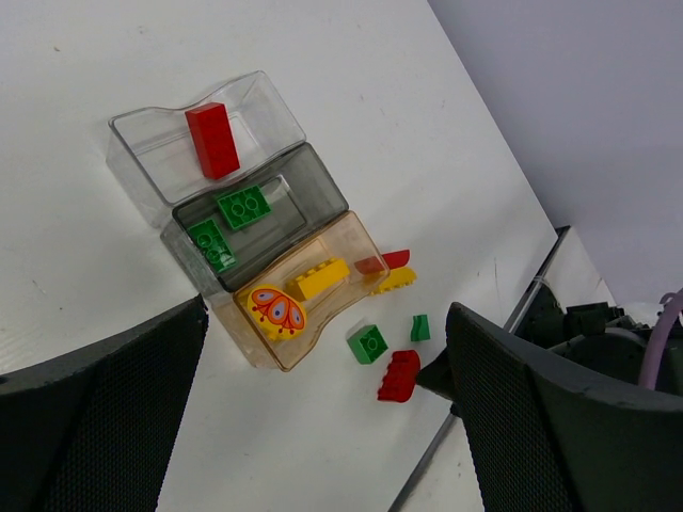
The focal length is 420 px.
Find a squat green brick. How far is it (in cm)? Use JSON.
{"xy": [368, 346], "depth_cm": 46.7}
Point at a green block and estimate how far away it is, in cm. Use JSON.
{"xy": [245, 207], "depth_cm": 40.6}
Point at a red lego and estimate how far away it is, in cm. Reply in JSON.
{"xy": [207, 120], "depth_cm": 37.4}
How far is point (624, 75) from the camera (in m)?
0.646
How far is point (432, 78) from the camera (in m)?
0.681
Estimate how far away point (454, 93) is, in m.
0.707
